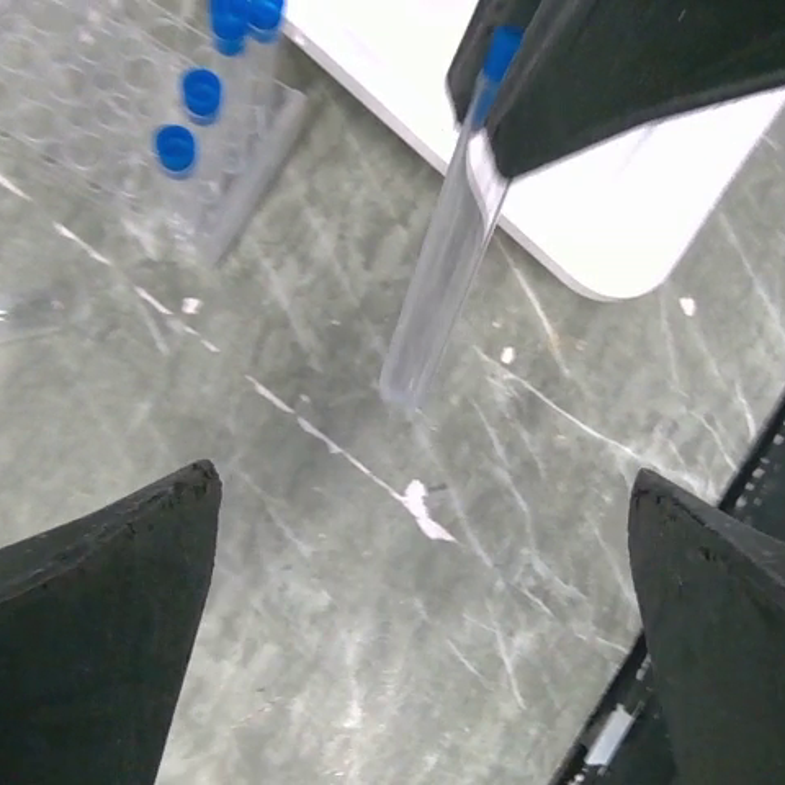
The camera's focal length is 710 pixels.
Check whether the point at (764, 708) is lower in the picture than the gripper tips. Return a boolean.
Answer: true
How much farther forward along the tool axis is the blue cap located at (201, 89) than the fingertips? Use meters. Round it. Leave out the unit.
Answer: 0.14
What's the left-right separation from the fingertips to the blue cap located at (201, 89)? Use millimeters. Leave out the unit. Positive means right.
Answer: -75
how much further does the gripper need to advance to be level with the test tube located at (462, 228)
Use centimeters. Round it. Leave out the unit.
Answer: 4
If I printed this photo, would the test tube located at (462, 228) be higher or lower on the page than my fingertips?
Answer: higher
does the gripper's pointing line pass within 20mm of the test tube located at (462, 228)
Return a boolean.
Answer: false
